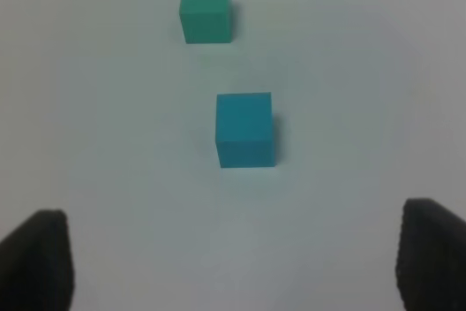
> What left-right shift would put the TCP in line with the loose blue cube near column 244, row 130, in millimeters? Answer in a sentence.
Measured left/right from the fingertips, the loose blue cube near column 244, row 130 sits 20 mm right.
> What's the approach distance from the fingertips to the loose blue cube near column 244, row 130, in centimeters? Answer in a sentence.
Along the tool axis, the loose blue cube near column 244, row 130 sits beyond the tool tip by 22 cm.
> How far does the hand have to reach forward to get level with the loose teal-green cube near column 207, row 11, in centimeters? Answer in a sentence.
Projected onto the approach axis, the distance from the fingertips to the loose teal-green cube near column 207, row 11 comes to 32 cm.
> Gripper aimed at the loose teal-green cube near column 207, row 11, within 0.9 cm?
no
